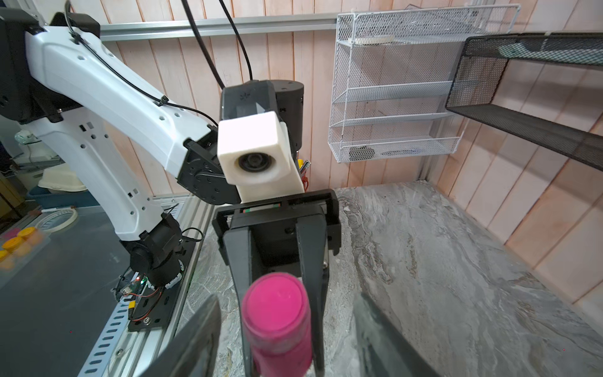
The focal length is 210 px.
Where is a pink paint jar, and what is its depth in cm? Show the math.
Location: (275, 307)
Opposite edges: (242, 326), (311, 323)
Apparent size = sqrt((311 - 242)**2 + (326 - 323)**2) = 69 px
Physical size ~ 2.9 cm
Depth = focal length * physical size / apparent size = 210 * 2.9 / 69 = 8.8 cm
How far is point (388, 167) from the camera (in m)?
0.752
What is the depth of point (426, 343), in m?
0.343
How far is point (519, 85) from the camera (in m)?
0.459
